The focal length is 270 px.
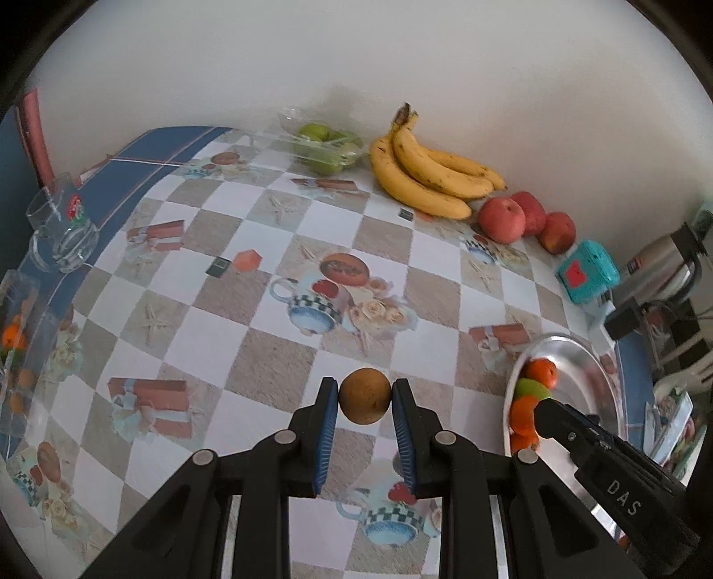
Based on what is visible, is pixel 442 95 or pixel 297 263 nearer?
pixel 297 263

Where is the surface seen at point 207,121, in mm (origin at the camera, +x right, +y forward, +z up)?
(-327, 406, 409)

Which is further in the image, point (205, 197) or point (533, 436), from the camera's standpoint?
point (205, 197)

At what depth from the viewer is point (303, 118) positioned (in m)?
0.388

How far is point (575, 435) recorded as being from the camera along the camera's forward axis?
10.8 cm

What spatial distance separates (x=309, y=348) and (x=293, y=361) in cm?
1.9

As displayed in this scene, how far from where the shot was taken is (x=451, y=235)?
352 mm

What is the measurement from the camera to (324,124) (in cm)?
39.1

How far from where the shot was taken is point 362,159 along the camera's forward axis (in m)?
0.408

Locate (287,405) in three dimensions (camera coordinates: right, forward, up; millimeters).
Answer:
(-60, 210, -75)

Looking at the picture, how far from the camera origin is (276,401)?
20.9 centimetres

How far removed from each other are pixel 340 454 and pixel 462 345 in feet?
0.537

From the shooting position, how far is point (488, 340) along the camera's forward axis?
281 millimetres

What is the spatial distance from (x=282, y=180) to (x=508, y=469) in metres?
0.397

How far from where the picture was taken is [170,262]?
0.249 meters

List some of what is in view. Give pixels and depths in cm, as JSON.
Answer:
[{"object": "round brown fruit", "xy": [366, 396], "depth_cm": 11.6}]

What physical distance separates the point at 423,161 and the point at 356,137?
0.122 metres

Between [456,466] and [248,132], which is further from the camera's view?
[248,132]
